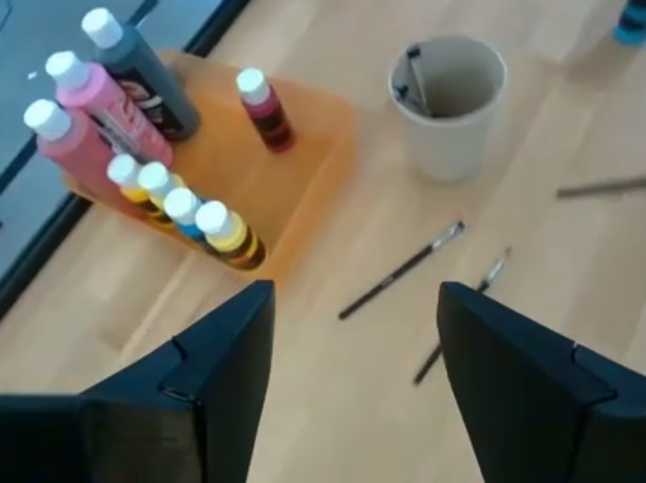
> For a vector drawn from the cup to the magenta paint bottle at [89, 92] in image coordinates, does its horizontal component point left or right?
Left.
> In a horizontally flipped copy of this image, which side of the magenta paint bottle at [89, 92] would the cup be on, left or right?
Left.
